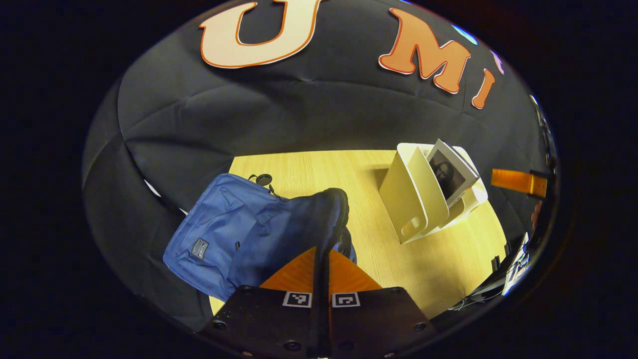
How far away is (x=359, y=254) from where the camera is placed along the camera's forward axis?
1.186ft

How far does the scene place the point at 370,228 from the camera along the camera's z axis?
41.4cm

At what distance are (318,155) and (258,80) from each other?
38.3 cm

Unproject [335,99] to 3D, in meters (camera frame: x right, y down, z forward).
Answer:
(0.050, -0.271, 0.387)

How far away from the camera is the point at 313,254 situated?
123 mm

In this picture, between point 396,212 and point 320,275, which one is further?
point 396,212

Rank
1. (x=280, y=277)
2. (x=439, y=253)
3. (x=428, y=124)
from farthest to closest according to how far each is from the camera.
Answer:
(x=428, y=124) > (x=439, y=253) > (x=280, y=277)

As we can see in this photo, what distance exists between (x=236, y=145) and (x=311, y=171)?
0.29 metres

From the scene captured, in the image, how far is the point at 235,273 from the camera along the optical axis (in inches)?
8.94

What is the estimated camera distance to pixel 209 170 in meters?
0.53

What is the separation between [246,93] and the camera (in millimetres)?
328

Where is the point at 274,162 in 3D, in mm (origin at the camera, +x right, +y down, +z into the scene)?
(-163, -93, 577)

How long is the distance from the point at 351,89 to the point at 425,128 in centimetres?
39.2

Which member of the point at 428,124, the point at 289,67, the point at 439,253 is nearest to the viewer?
the point at 289,67

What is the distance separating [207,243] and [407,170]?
0.48 metres

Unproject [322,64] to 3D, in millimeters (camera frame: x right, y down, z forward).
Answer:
(10, -326, 277)

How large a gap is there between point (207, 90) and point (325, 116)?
1.191 ft

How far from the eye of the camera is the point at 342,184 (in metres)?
0.52

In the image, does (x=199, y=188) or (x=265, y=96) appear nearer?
(x=265, y=96)

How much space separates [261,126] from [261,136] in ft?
0.16

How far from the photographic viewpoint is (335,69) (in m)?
0.29

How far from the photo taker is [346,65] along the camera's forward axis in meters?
0.28

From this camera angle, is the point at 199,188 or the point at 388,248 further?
the point at 199,188
